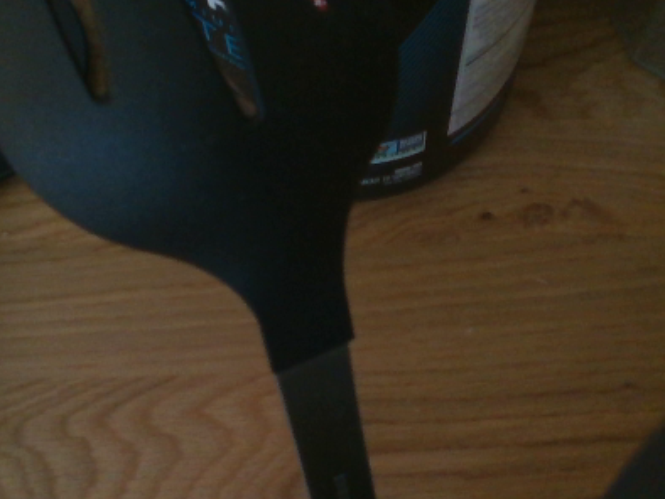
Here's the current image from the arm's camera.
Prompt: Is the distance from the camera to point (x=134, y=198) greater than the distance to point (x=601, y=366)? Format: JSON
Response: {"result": false}

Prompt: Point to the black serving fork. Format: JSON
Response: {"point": [176, 140]}

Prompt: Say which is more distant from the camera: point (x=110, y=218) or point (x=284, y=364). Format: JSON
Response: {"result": "point (x=284, y=364)"}

